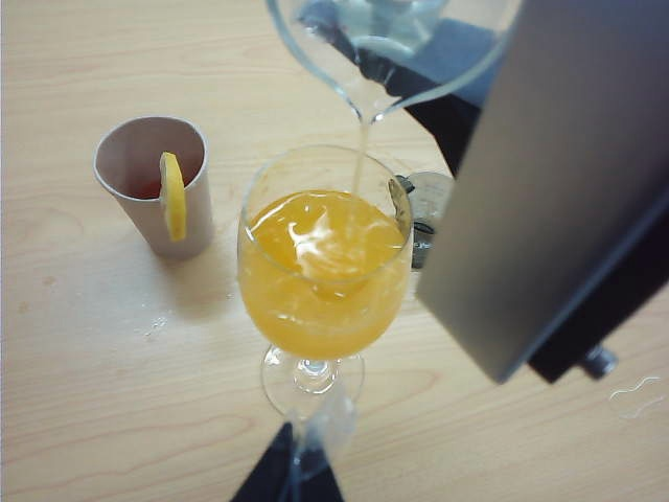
Of the two, pixel 647,306 and pixel 598,245, the farther is pixel 647,306.
From the look of it, pixel 33,174 is 41.2 cm from the camera.
Of pixel 474,213 and pixel 174,400, the one with the larger depth is pixel 174,400.
Checking pixel 386,143 against pixel 64,255, the farther from the camera turns out to be pixel 386,143.
The direct distance between pixel 598,245 and pixel 386,143 works out to 41.7 cm.
